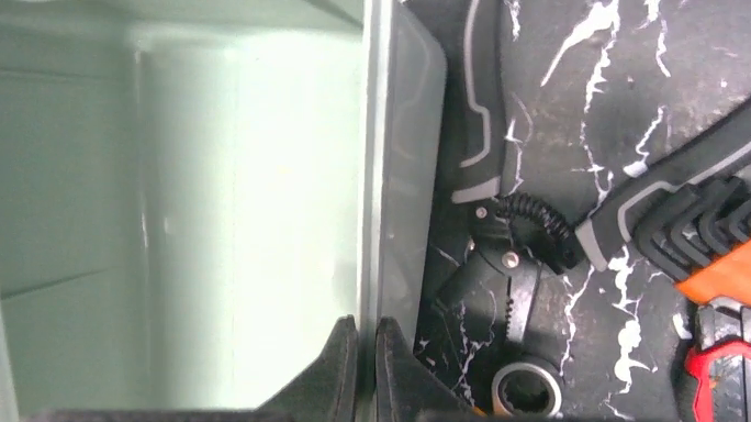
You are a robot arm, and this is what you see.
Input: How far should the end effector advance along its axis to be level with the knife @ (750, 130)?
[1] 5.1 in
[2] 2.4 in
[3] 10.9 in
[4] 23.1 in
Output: 2
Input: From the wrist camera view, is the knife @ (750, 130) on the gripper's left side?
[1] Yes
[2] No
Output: 2
